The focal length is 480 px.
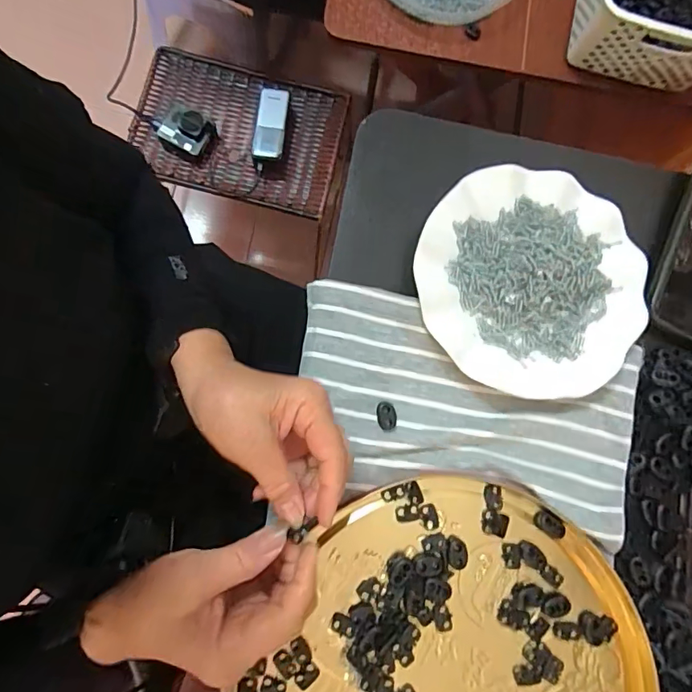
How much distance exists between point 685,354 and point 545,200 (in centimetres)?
17.0

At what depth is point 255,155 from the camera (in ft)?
2.686

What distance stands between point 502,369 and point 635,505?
14.9 cm

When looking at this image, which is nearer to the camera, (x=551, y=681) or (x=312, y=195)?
(x=551, y=681)

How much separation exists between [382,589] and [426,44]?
68.1cm

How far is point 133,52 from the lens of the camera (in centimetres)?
113.4

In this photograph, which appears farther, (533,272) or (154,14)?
(154,14)

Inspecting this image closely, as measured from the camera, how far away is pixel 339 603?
367 millimetres

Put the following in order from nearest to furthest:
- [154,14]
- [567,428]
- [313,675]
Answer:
1. [313,675]
2. [567,428]
3. [154,14]

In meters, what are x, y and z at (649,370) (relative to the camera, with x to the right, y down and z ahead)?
(0.246, 0.019, 0.409)

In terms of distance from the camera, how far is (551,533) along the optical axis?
389 mm

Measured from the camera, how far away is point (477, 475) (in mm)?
388

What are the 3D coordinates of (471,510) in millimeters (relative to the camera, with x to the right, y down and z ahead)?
(96, 126, 385)

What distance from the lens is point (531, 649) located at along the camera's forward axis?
0.378 metres

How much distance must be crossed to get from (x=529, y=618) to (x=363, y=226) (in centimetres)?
36.3

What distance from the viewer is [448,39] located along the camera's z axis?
0.665 metres

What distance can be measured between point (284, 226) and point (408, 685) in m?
0.901

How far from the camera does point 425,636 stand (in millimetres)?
371

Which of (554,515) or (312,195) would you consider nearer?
(554,515)

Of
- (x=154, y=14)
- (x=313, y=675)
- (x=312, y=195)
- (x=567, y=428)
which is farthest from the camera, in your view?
(x=154, y=14)

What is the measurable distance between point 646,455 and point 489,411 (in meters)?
0.129

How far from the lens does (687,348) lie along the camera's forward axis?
0.416 m

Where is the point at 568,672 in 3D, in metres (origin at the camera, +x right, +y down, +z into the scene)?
(0.163, 0.239, 0.378)
